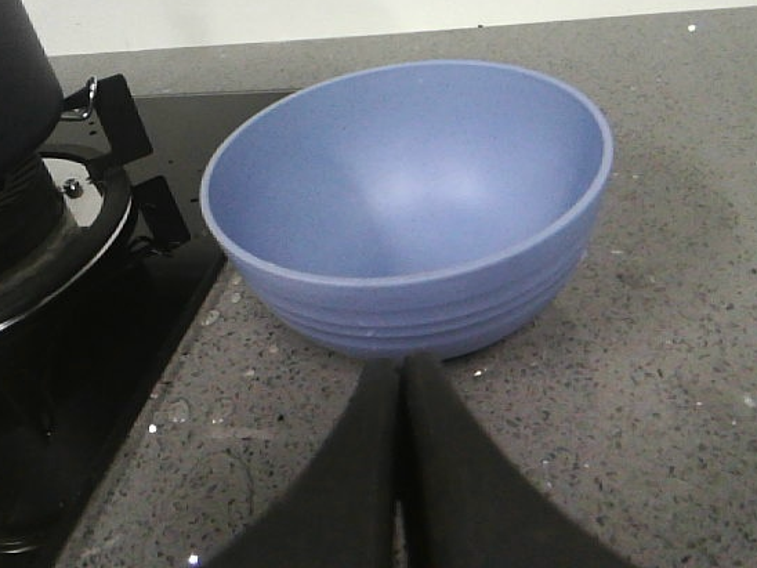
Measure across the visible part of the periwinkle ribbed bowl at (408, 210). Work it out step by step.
True span ≈ 12.9 cm
Edges: (200, 210), (597, 210)
Span in pixels = 597 − 200 = 397 px
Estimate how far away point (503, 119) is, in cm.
29.7
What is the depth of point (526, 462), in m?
0.222
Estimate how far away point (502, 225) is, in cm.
30.1
